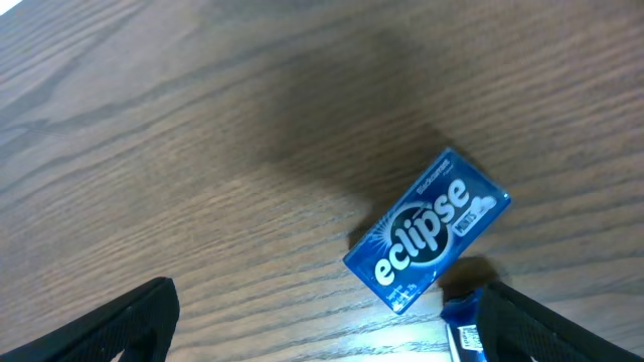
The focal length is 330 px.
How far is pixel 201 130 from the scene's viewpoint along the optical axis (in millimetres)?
213

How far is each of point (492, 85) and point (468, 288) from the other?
0.11 metres

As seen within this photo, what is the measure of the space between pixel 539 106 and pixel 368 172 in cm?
9.4

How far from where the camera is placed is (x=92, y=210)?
0.759 ft

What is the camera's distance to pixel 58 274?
235 millimetres

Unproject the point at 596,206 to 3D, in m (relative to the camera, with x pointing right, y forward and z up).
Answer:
(0.132, 0.157, -0.012)

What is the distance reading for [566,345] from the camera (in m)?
0.06

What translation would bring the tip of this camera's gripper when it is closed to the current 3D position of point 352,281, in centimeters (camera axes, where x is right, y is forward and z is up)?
(1.7, 8.9, -2.2)

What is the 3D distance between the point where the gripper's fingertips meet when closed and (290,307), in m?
0.11

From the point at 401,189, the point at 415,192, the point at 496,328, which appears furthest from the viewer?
the point at 401,189

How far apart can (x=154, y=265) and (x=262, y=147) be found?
108 millimetres

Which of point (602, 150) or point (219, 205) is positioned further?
point (219, 205)

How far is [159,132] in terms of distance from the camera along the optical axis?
22.1cm

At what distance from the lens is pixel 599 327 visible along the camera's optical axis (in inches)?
6.08

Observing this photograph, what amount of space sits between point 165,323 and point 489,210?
5.34 inches

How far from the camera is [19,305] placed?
243 millimetres

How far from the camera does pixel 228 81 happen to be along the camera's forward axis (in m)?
0.21

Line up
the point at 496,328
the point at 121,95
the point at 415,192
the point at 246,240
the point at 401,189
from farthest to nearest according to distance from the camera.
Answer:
the point at 121,95
the point at 246,240
the point at 401,189
the point at 415,192
the point at 496,328

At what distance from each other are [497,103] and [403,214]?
3.12 inches

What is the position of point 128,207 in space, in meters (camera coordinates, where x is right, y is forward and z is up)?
(-0.135, 0.224, -0.018)

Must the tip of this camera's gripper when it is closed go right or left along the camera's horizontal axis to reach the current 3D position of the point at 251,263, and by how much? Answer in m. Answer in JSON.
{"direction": "left", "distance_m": 0.044}

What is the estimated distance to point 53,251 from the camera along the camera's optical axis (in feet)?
0.78

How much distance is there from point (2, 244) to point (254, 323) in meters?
0.22

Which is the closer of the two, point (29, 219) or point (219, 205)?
point (219, 205)

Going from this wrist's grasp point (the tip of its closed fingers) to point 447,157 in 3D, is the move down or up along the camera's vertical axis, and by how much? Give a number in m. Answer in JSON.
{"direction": "up", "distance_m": 0.045}

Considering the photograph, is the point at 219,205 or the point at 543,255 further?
the point at 219,205

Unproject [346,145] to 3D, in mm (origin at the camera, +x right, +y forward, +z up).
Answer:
(13, 189, 21)
